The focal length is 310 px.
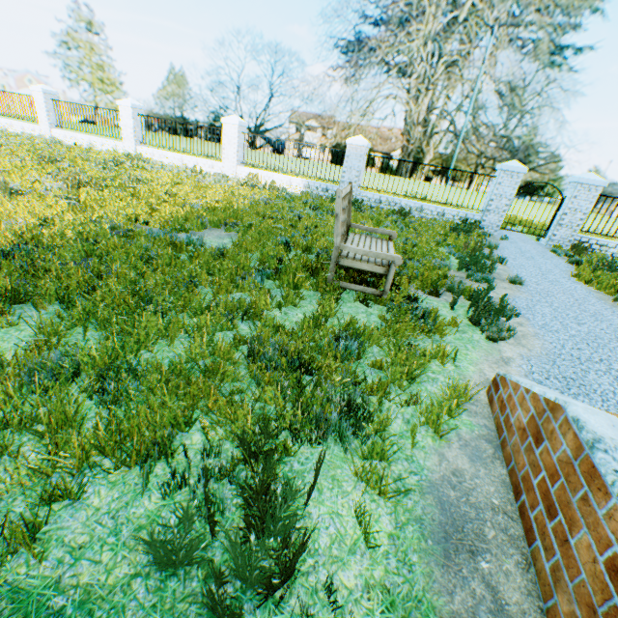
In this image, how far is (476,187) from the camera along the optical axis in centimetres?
5888

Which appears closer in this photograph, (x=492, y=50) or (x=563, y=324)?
(x=563, y=324)

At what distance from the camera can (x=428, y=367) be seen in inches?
127

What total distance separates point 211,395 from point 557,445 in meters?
2.17

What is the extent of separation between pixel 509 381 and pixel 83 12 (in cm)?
6633

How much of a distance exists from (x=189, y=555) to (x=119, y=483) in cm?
63

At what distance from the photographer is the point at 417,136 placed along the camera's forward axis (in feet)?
188

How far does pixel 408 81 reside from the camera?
53.7 meters

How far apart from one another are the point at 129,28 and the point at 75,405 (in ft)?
214

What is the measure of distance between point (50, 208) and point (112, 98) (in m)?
59.9

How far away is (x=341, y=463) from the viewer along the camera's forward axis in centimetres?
208

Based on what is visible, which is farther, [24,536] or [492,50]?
[492,50]

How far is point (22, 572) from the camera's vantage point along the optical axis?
135cm

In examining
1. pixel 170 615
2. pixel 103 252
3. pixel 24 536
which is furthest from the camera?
pixel 103 252

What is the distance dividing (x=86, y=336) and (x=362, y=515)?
107 inches

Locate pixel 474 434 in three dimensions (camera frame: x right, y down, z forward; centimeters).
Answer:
(134, 101, 250)

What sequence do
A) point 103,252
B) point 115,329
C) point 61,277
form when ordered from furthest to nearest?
point 103,252
point 61,277
point 115,329

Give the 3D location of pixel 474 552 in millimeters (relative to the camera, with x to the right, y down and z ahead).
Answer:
(916, 1348, 1709)

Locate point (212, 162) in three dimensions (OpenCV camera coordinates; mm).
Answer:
(-4436, -6754, 14266)

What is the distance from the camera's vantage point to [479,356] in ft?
11.8

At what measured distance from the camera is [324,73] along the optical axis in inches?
2116

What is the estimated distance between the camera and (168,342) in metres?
2.82

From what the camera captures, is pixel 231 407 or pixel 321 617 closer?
pixel 321 617
